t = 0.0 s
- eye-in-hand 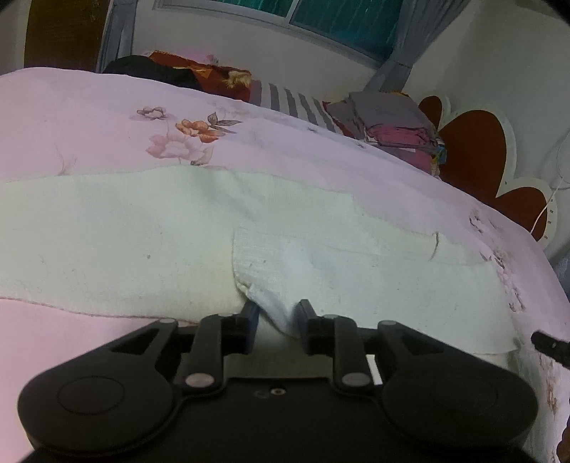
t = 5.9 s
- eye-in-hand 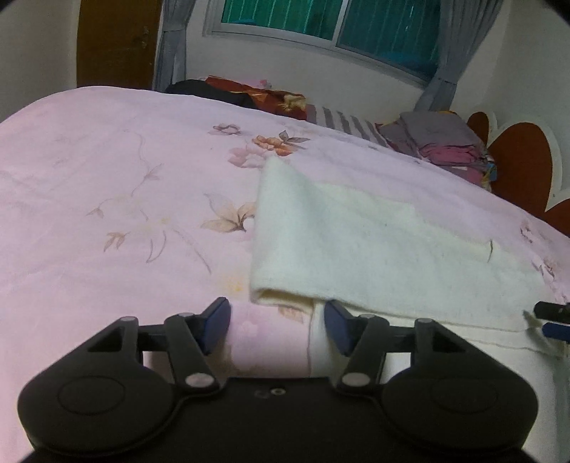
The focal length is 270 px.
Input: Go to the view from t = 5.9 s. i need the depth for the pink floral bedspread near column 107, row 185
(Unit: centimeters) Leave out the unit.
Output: 20.3
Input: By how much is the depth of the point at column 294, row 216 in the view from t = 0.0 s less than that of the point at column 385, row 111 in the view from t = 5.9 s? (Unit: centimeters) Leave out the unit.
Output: 135.9
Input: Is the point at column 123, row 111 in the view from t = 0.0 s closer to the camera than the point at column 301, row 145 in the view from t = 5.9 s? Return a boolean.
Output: True
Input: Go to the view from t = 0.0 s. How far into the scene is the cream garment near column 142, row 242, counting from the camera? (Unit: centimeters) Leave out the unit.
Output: 16.4
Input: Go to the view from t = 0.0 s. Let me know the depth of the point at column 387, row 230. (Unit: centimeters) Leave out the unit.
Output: 28.8
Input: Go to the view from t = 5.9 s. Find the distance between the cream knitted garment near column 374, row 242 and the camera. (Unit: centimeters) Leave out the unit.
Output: 23.3
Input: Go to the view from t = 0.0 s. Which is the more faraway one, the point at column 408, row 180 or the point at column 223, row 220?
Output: point at column 408, row 180
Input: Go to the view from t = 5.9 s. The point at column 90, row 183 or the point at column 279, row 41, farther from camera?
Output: point at column 279, row 41
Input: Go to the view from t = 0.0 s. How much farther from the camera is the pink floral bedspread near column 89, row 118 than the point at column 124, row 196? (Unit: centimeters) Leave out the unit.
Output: 3.7
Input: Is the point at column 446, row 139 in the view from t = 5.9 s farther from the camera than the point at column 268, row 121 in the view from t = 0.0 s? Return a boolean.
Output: True
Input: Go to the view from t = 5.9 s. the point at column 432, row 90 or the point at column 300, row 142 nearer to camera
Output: point at column 300, row 142
